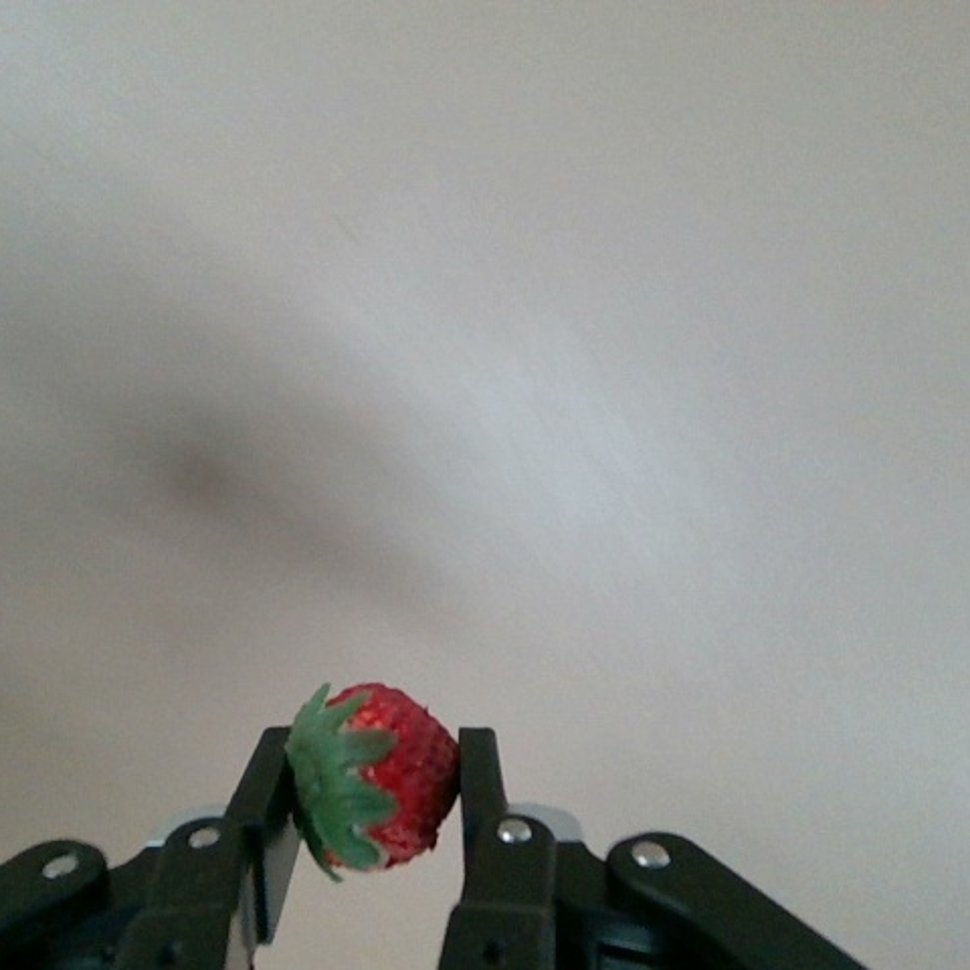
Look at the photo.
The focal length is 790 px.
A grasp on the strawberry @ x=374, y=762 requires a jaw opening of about 0.029 m.
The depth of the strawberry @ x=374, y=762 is 0.133 m.
